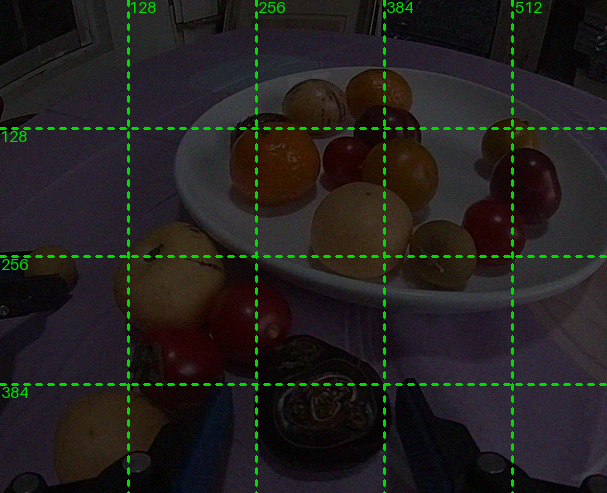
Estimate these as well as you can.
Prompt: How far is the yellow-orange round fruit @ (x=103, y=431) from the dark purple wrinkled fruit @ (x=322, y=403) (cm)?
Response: Roughly 6.7 cm

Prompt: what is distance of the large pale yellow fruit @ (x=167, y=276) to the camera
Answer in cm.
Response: Roughly 13.5 cm

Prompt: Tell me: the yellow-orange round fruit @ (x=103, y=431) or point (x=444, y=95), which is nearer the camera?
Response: The yellow-orange round fruit @ (x=103, y=431)

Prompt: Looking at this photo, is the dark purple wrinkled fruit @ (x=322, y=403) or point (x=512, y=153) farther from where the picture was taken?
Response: Point (x=512, y=153)

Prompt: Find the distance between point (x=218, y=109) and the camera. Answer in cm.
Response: Roughly 25.0 cm

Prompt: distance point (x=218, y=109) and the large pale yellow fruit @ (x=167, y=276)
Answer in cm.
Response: Roughly 15.5 cm

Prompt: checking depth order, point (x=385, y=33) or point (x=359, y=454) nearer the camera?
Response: Point (x=359, y=454)

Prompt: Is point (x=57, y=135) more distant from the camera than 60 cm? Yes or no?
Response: No

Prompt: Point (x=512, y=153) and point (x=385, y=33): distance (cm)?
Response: Roughly 129.9 cm

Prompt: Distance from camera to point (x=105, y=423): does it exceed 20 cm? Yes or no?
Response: No

